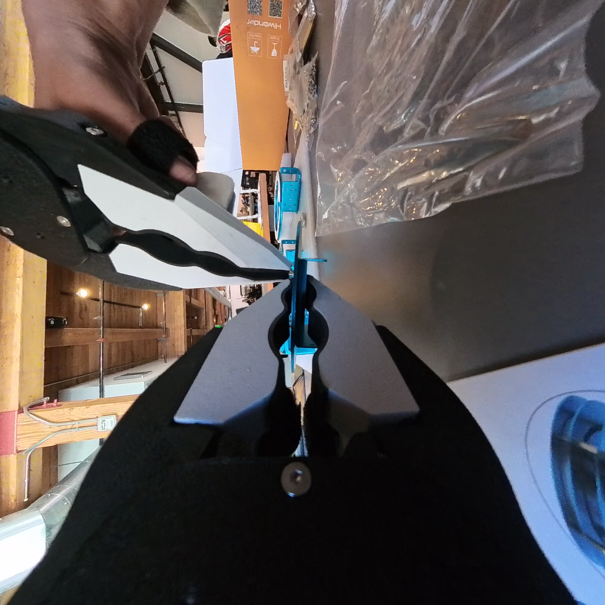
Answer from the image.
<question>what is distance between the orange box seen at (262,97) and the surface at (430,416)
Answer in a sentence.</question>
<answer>The straight-line distance between the orange box seen at (262,97) and the surface at (430,416) is 494 mm.</answer>
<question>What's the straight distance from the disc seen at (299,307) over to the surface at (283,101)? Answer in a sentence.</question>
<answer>distance from the disc seen at (299,307) to the surface at (283,101) is roughly 440 mm</answer>
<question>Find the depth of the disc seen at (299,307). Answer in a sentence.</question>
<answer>Measured from the camera, the disc seen at (299,307) is 117 mm away.</answer>
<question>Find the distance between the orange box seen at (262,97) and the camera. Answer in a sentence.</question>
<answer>The camera is separated from the orange box seen at (262,97) by 399 mm.</answer>
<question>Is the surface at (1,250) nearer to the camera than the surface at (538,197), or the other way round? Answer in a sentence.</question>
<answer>Comparing the surface at (538,197) with the surface at (1,250), the nearer to the camera is the surface at (538,197).</answer>
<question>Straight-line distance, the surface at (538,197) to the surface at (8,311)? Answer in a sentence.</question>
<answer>The direct distance between the surface at (538,197) and the surface at (8,311) works out to 3265 mm.</answer>
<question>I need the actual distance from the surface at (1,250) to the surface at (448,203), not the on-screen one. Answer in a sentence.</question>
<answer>Going straight from the surface at (1,250) to the surface at (448,203) covers 3365 mm.</answer>
